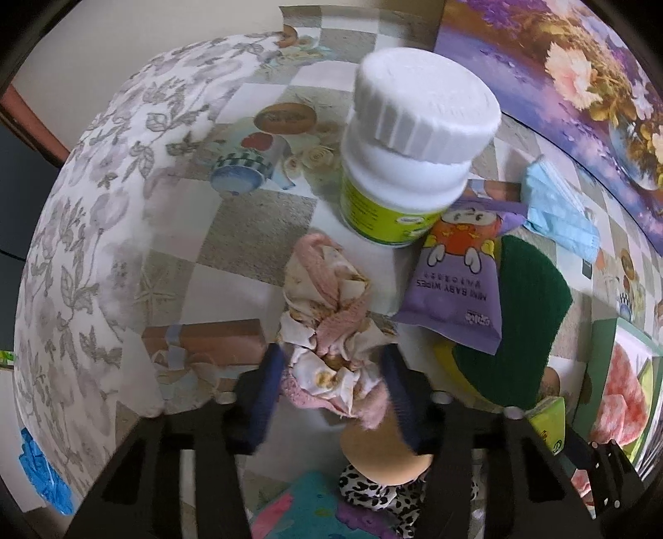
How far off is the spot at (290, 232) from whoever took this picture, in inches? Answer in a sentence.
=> From the viewpoint of this photo, the spot at (290, 232) is 6.1 inches away.
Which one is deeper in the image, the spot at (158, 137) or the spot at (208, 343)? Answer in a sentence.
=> For the spot at (208, 343) versus the spot at (158, 137), the deeper object is the spot at (158, 137).
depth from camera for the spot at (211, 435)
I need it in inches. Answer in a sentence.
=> The spot at (211, 435) sits 2.3 inches from the camera.
